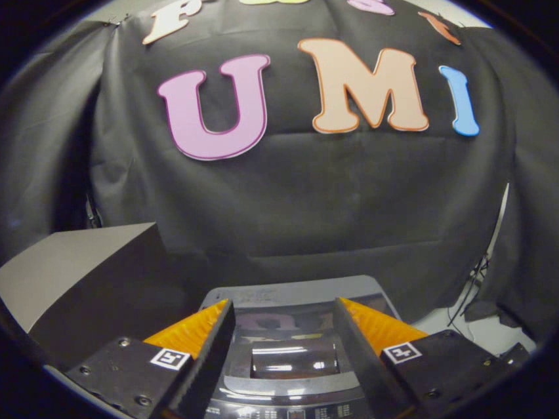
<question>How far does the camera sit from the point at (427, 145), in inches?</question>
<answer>Depth: 18.2 in.</answer>
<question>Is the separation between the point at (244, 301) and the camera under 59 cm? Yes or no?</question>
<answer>yes</answer>
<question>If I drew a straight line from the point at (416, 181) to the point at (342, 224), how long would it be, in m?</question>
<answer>Best guess: 0.253 m.</answer>
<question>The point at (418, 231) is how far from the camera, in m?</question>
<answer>Its depth is about 0.557 m.</answer>
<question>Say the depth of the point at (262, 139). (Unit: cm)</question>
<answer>About 47.9 cm from the camera.</answer>
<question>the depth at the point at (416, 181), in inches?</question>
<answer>About 19.7 in from the camera.</answer>
